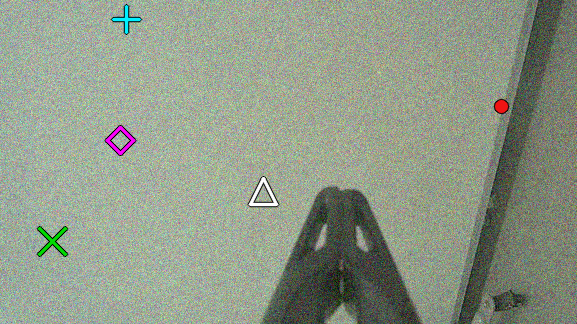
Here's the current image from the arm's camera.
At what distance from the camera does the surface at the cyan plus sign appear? 0.696 m
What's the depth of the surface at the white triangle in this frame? 0.842 m
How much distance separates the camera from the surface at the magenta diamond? 0.797 m
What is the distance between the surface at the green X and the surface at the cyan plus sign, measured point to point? 0.528 m
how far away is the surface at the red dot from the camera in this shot 0.742 m
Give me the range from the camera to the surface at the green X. 0.909 m
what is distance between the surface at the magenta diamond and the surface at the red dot 0.748 m
